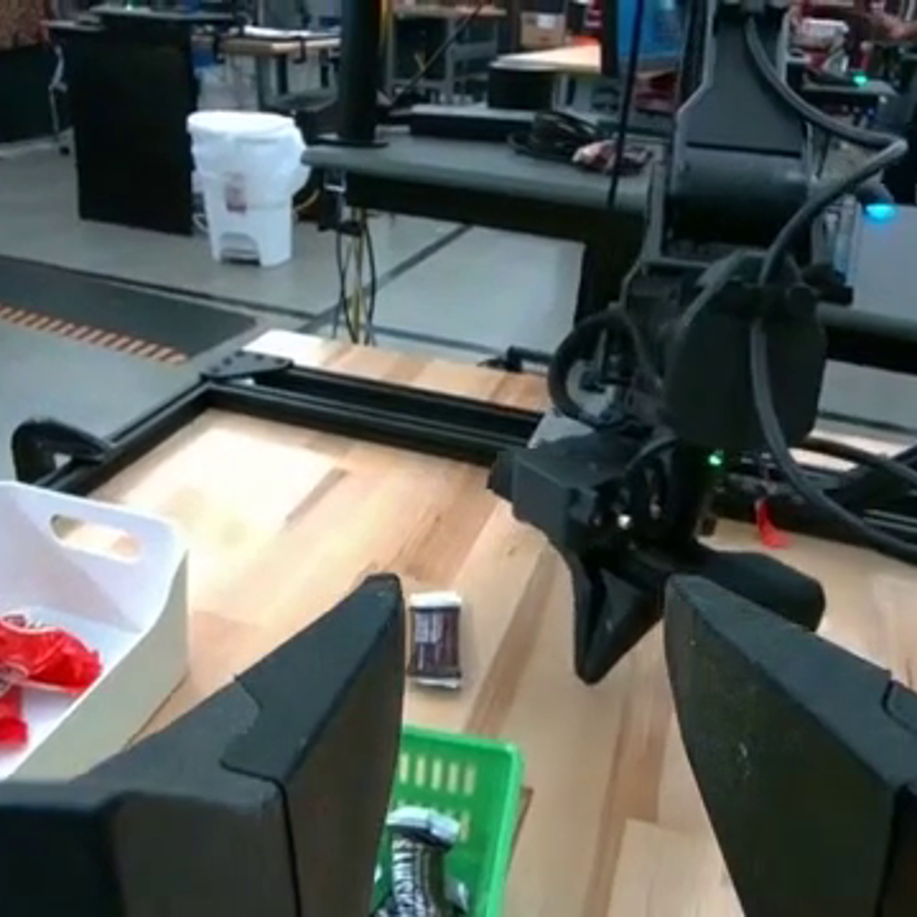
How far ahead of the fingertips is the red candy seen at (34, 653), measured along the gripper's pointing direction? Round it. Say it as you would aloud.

Twenty-five centimetres

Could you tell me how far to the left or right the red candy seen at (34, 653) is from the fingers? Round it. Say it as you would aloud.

Twenty-two centimetres to the left

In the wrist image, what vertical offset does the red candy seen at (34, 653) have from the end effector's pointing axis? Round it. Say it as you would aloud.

Seventeen centimetres down

